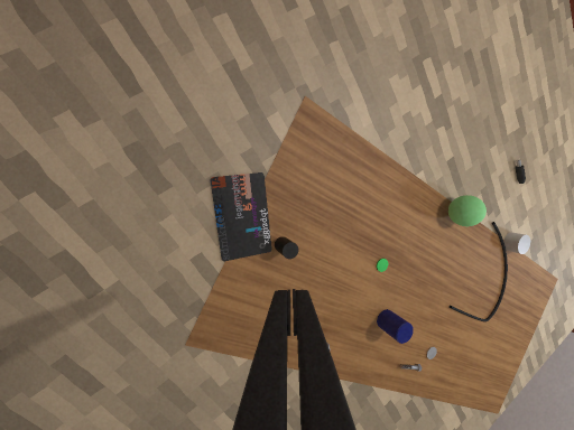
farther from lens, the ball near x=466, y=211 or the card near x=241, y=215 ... The ball
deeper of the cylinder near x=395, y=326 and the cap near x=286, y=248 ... The cylinder
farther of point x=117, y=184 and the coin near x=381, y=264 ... The coin near x=381, y=264
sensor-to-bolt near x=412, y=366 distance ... 15.1 inches
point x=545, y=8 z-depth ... 15.2 inches
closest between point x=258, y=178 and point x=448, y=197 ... Point x=258, y=178
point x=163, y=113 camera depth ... 9.1 inches
